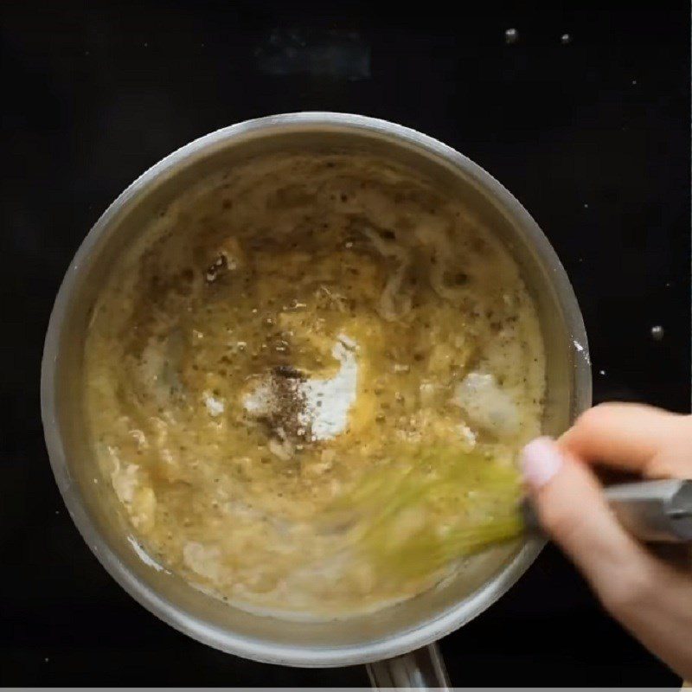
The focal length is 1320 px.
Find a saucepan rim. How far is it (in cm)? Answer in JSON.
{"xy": [149, 592], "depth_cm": 43.0}
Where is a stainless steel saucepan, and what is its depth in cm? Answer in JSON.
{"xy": [97, 502], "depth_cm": 43.7}
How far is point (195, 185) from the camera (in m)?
0.449
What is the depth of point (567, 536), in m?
0.368
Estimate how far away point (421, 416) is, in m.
0.467
